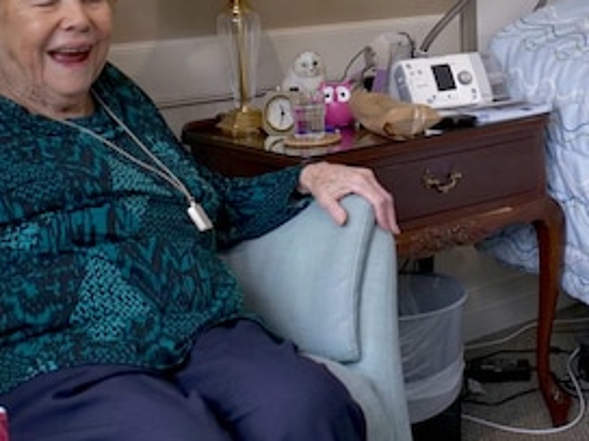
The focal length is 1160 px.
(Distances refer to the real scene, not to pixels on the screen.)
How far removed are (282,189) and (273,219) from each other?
0.04 meters

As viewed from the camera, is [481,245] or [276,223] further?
[481,245]

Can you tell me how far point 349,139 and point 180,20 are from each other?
474 mm

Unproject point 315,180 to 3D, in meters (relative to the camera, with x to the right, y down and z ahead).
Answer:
(0.03, -0.06, 1.62)

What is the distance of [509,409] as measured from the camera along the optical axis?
2388mm

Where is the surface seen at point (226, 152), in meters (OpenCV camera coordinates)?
(-0.11, -0.12, 2.00)

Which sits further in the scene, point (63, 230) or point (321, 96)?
point (321, 96)

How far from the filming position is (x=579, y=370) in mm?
2518

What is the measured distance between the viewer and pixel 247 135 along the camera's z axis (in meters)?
2.02

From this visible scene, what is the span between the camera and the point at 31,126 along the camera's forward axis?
153 centimetres

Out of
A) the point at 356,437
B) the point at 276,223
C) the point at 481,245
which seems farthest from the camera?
the point at 481,245

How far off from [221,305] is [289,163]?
0.43 meters

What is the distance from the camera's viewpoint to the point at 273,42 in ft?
7.65

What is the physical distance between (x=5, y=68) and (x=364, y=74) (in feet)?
3.18

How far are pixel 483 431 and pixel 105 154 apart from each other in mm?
1094

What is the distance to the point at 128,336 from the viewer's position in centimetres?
144

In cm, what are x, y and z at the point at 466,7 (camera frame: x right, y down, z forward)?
(39, -49, 260)

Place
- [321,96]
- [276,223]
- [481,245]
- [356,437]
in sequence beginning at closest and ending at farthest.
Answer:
[356,437] → [276,223] → [321,96] → [481,245]

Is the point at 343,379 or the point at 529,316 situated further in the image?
the point at 529,316

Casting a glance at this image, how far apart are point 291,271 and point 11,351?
376 millimetres

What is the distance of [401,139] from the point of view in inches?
77.8

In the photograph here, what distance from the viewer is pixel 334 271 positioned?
1556 millimetres

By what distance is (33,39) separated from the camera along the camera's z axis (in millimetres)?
1516
